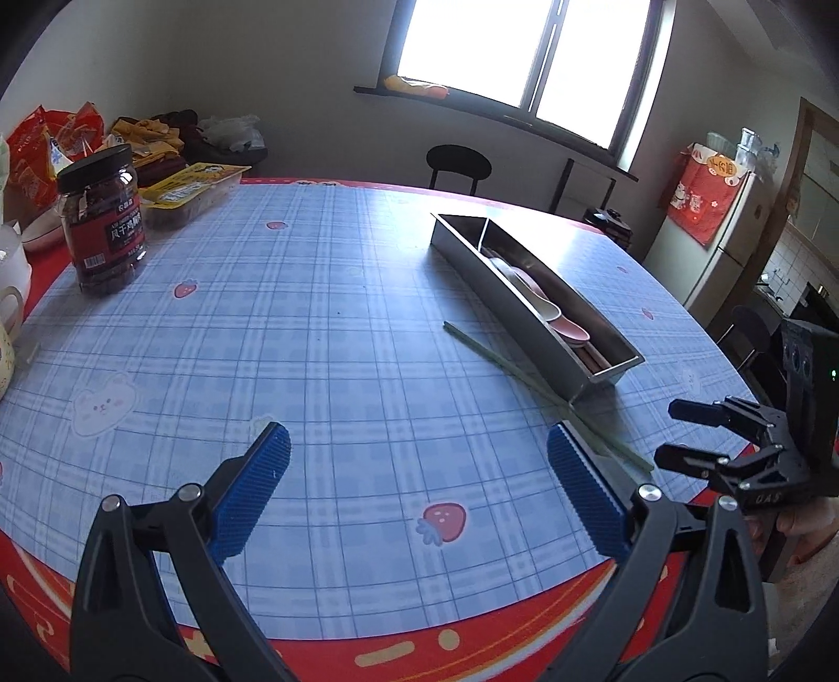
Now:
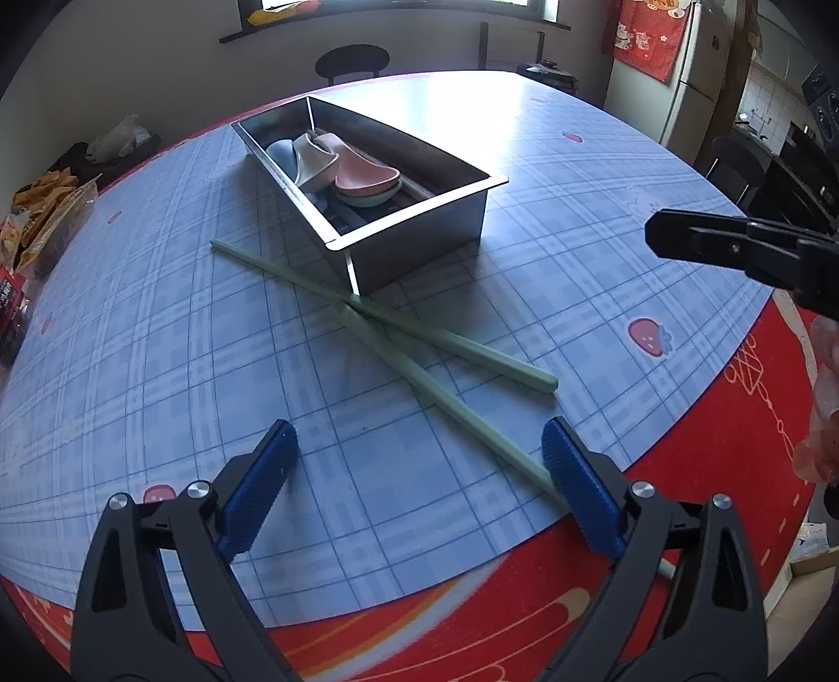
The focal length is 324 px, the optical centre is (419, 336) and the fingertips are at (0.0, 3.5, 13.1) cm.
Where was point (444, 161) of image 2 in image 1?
[609, 335]
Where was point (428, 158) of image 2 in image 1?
[598, 328]
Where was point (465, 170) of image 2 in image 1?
[622, 348]
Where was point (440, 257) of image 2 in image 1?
[597, 391]
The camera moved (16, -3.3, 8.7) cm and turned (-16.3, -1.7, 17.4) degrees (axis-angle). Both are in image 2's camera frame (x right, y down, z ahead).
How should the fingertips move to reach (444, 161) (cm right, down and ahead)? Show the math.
In image 1: (609, 335)
Lens distortion: too large to triangulate
Estimated depth ≈ 16.9 cm
Right of the camera ≈ 1.5 cm
Down from the camera ≈ -10.3 cm
From the fingertips = (right, down, depth) - fingertips = (1.5, -10.3, 16.9) - (0.0, 3.5, 13.1) = (1.5, -13.8, 3.8) cm
Between the fingers? no
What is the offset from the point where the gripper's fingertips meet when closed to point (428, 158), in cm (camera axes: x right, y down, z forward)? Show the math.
In image 1: (598, 328)
Lens distortion: too large to triangulate
Estimated depth ≈ 17.9 cm
Right of the camera ≈ 0.6 cm
Down from the camera ≈ -11.1 cm
From the fingertips = (right, down, depth) - fingertips = (0.6, -11.1, 17.9) - (0.0, 3.5, 13.1) = (0.6, -14.6, 4.8) cm
Between the fingers? no
